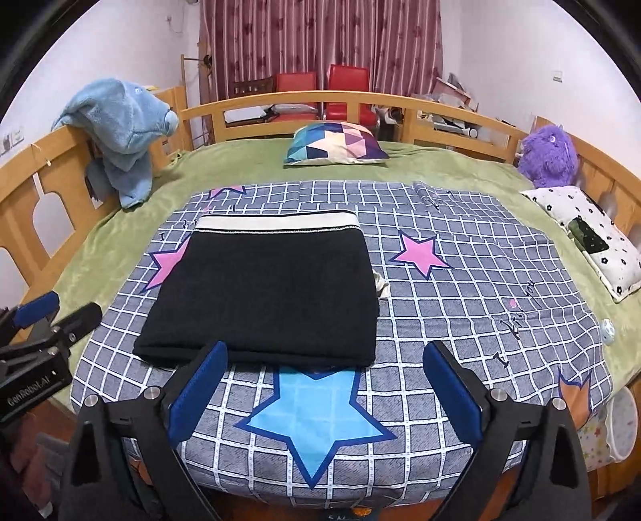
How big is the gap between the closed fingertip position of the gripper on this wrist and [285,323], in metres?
0.17

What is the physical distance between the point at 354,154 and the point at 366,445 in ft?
2.74

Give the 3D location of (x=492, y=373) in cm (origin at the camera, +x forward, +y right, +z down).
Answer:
(26.4, 23.3, 13.9)

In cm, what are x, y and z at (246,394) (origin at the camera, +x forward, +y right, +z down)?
(25.5, -9.2, 14.3)

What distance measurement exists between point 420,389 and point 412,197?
1.680ft

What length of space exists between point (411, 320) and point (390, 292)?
0.200 feet

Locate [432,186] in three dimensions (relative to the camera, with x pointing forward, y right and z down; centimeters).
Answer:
(70.4, 34.4, -27.6)

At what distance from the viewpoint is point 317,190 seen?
2.097 ft

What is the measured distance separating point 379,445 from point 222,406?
183mm

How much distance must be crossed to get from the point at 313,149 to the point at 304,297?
2.117ft

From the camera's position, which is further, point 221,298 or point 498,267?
point 498,267

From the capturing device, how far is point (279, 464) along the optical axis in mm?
199

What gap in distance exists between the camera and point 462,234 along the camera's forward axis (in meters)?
0.50

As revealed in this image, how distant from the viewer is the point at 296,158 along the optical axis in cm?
77.7

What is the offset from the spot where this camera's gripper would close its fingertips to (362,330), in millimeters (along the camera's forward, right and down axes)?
(164, 45, 33)

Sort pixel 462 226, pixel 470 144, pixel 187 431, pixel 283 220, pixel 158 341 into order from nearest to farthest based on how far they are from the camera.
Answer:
pixel 187 431
pixel 158 341
pixel 283 220
pixel 462 226
pixel 470 144

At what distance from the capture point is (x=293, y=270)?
0.36 metres

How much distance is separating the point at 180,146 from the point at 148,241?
83.2 cm

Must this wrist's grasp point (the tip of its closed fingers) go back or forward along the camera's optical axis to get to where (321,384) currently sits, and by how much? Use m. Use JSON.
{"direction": "forward", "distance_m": 0.141}

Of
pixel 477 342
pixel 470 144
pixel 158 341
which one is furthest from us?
pixel 470 144

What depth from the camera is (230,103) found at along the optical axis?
2.964 feet

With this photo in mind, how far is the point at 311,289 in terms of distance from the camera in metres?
0.33

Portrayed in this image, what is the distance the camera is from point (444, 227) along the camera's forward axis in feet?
1.68

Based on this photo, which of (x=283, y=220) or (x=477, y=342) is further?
(x=283, y=220)

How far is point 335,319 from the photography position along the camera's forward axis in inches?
11.82

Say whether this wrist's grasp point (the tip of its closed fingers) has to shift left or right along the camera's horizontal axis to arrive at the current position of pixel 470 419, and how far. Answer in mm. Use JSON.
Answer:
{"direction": "right", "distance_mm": 48}

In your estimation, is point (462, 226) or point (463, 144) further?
point (463, 144)
